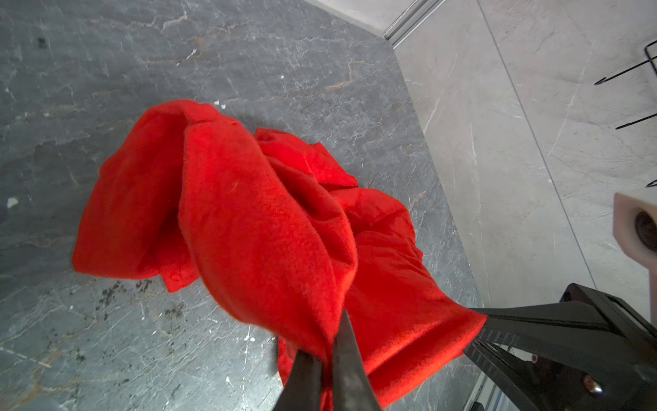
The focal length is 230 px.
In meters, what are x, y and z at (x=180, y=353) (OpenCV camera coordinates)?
(-0.118, 0.118, 0.184)

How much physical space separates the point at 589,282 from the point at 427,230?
1.027ft

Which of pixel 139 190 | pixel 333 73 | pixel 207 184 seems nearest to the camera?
pixel 207 184

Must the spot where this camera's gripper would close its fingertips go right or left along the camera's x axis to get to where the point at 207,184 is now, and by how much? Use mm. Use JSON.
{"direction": "left", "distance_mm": 51}

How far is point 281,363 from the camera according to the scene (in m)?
0.223

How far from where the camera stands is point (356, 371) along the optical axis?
6.2cm

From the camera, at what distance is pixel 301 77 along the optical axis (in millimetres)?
354

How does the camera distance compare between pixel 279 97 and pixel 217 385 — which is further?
pixel 279 97

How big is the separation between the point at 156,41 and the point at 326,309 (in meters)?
0.302

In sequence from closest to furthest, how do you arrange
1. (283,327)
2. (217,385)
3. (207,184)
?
(283,327) < (207,184) < (217,385)

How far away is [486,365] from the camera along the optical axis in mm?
143

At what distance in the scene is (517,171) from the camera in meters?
0.490

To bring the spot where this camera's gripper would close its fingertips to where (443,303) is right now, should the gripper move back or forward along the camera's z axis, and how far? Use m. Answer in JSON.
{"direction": "forward", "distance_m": 0.040}

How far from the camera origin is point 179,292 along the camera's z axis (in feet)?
0.632

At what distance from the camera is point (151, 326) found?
177 mm

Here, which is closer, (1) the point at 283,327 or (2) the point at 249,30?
(1) the point at 283,327

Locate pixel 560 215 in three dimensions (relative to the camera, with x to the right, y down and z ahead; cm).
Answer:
(45.8, 3.7, 45.2)

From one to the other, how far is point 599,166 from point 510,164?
126 mm

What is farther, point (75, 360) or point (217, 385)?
point (217, 385)

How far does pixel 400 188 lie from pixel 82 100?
427 mm

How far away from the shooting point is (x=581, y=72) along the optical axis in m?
0.403

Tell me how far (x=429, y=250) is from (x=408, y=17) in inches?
20.72

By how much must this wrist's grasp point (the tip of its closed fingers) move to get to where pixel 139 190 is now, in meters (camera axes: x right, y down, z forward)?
(-0.116, -0.053, 0.048)

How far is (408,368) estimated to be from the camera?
0.107 m

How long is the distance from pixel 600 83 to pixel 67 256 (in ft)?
2.358

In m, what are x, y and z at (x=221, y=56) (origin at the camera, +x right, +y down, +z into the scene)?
(-0.129, -0.157, 0.278)

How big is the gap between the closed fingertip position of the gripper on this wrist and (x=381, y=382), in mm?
37
